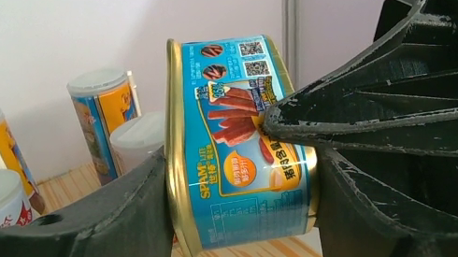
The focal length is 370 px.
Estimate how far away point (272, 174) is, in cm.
12.1
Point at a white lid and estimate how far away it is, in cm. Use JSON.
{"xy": [97, 81], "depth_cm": 39.7}
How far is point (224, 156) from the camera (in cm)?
12.2
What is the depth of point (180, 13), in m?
0.694
